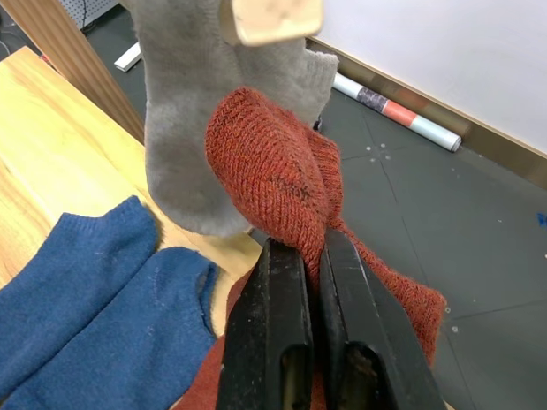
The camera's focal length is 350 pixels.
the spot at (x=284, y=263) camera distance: 7.3 cm
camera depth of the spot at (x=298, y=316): 6.2 cm
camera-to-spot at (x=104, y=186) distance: 29.9 cm
